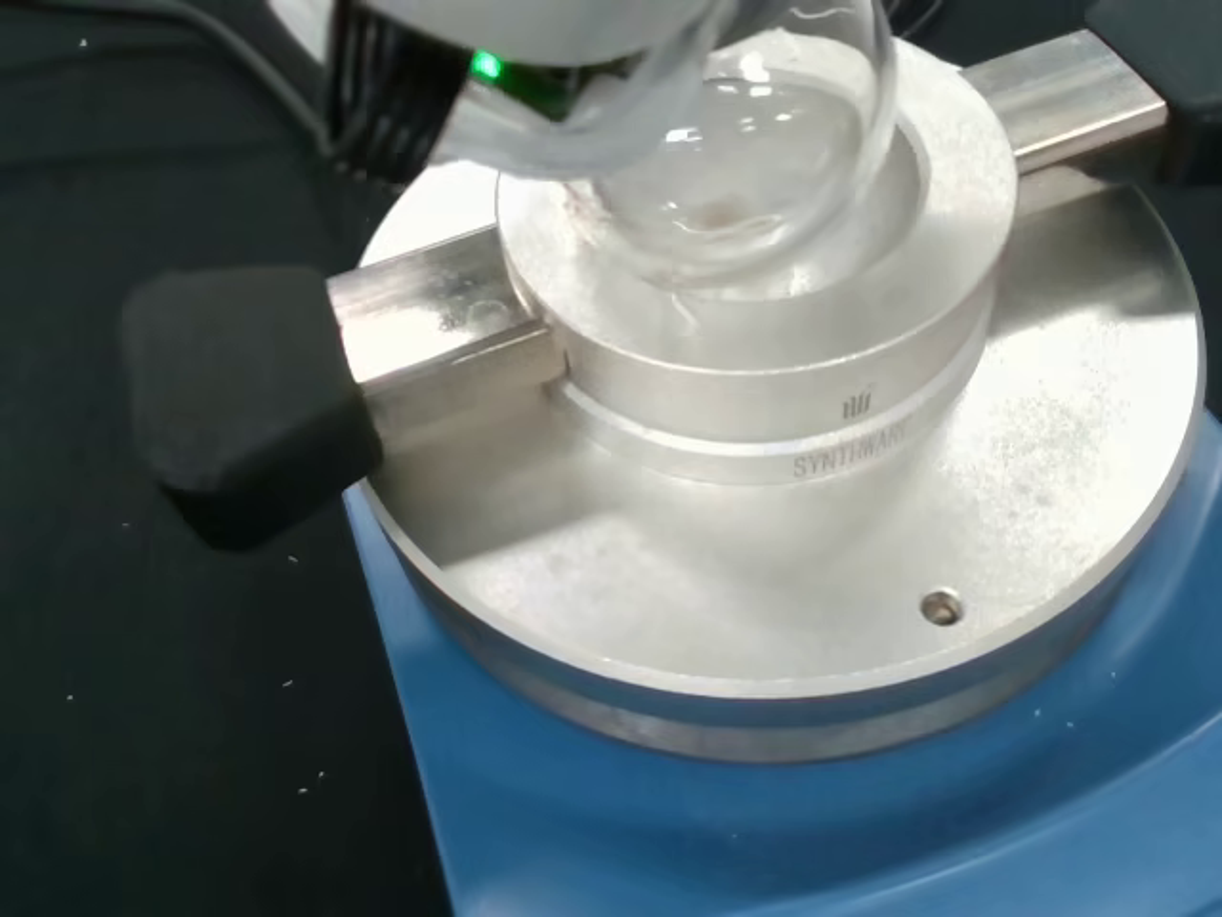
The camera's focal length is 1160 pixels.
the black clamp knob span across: 30 mm
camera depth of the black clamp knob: 163 mm
